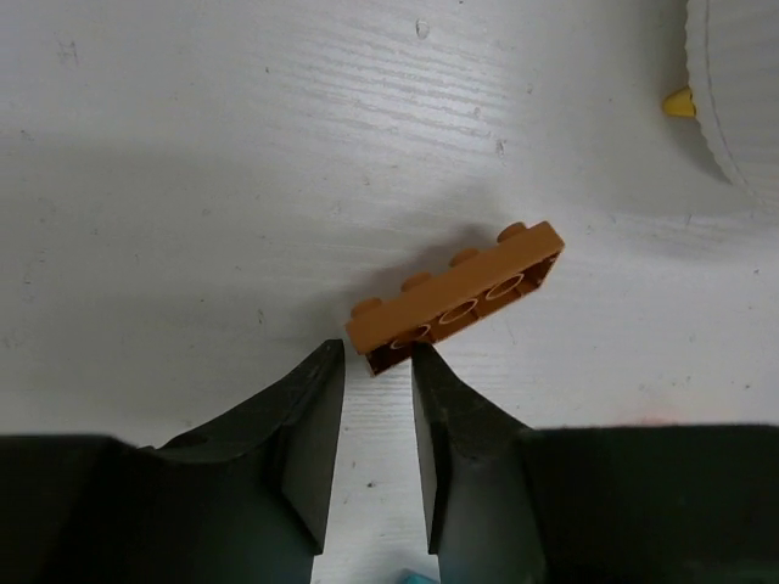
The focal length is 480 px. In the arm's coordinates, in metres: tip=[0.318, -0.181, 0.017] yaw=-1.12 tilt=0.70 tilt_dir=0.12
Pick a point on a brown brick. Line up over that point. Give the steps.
Brown brick: pixel (457, 298)
Where the gripper would land: (374, 350)
Error right in the picture ≈ 0.018 m
Error up in the picture ≈ 0.020 m
Picture right, in the arm's axes = (cos(yaw), sin(yaw)) = (cos(-1.12), sin(-1.12)) = (0.436, -0.900)
Picture up, in the arm's axes = (-sin(yaw), cos(yaw)) = (0.900, 0.436)
Move = error right · picture right + error up · picture up = 0.018 · (0.436, -0.900) + 0.020 · (0.900, 0.436) = (0.026, -0.007) m
Goal = tip + move = (0.318, -0.181) + (0.026, -0.007) = (0.344, -0.188) m
Distance to move = √(0.026² + (-0.007)²) = 0.027 m
Already lined up (within 0.02 m)? 0.027 ≥ 0.02, so no
